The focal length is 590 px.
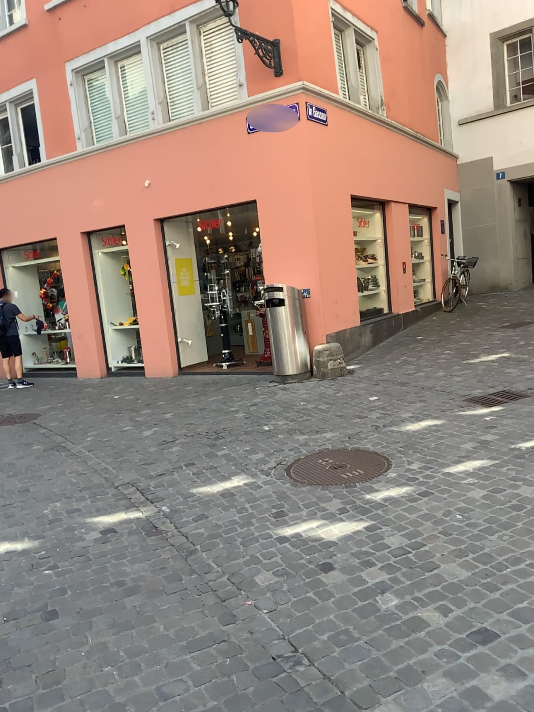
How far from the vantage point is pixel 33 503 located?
164 inches

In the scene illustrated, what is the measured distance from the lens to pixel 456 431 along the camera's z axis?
4.57m

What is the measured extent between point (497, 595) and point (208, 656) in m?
1.16

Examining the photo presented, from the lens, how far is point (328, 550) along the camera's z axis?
2.98 meters

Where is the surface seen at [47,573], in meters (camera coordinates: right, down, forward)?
(-1.14, 1.13, 3.05)

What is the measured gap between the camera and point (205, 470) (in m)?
4.55

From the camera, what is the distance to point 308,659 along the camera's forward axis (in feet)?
7.09

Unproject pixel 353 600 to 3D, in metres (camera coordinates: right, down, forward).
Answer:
(0.36, 1.04, 2.50)

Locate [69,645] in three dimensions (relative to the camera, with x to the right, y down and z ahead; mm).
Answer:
(-796, 1169, 2377)

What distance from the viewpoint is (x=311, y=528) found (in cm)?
328

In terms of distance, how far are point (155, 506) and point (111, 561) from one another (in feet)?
2.59

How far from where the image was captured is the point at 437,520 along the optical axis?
3.12 meters

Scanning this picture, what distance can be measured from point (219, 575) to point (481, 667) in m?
1.28

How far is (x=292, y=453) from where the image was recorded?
4711mm

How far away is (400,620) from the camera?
231cm

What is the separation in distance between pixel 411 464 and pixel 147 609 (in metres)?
2.10
